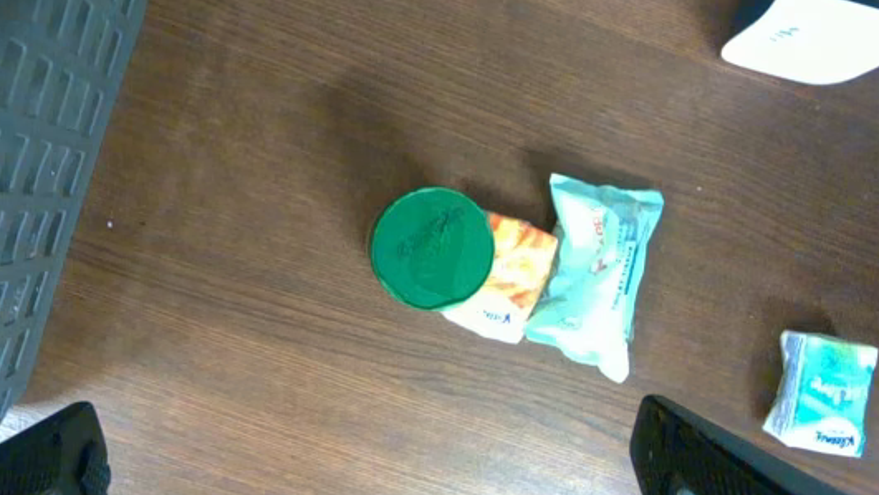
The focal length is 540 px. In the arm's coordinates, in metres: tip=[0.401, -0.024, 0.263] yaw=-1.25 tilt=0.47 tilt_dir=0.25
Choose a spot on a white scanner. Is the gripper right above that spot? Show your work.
White scanner: at (818, 20)
Going straight down, the gripper lands at: (356, 294)
Gap right in the image ~ 0.271 m
Gap up in the image ~ 0.170 m
Image right, in the arm's axes = (cos(yaw), sin(yaw)) = (cos(-1.25), sin(-1.25)) = (0.315, -0.949)
Image up, in the arm's axes = (-sin(yaw), cos(yaw)) = (0.949, 0.315)
Move = gap right * image right + gap up * image up = 0.271 * (0.315, -0.949) + 0.170 * (0.949, 0.315) = (0.247, -0.204) m
Target = tip + move = (0.401, -0.024) + (0.247, -0.204) = (0.648, -0.228) m
Length of the move = sqrt(0.247**2 + (-0.204)**2) = 0.320 m
Lined up (within 0.02 m)? 0.320 >= 0.02, so no
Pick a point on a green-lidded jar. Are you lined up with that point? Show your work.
Green-lidded jar: at (431, 237)
Going straight down, the gripper lands at: (356, 294)
Gap right in the image ~ 0.039 m
Gap up in the image ~ 0.038 m
Image right, in the arm's axes = (cos(yaw), sin(yaw)) = (cos(-1.25), sin(-1.25)) = (0.315, -0.949)
Image up, in the arm's axes = (-sin(yaw), cos(yaw)) = (0.949, 0.315)
Move = gap right * image right + gap up * image up = 0.039 * (0.315, -0.949) + 0.038 * (0.949, 0.315) = (0.048, -0.025) m
Target = tip + move = (0.401, -0.024) + (0.048, -0.025) = (0.449, -0.049) m
Length of the move = sqrt(0.048**2 + (-0.025)**2) = 0.054 m
Lined up (within 0.02 m)? 0.054 >= 0.02, so no
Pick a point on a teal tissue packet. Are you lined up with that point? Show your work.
Teal tissue packet: at (608, 214)
Going straight down, the gripper lands at: (356, 294)
Gap right in the image ~ 0.159 m
Gap up in the image ~ 0.055 m
Image right, in the arm's axes = (cos(yaw), sin(yaw)) = (cos(-1.25), sin(-1.25)) = (0.315, -0.949)
Image up, in the arm's axes = (-sin(yaw), cos(yaw)) = (0.949, 0.315)
Move = gap right * image right + gap up * image up = 0.159 * (0.315, -0.949) + 0.055 * (0.949, 0.315) = (0.102, -0.134) m
Target = tip + move = (0.401, -0.024) + (0.102, -0.134) = (0.503, -0.158) m
Length of the move = sqrt(0.102**2 + (-0.134)**2) = 0.168 m
Lined up (within 0.02 m)? 0.168 >= 0.02, so no
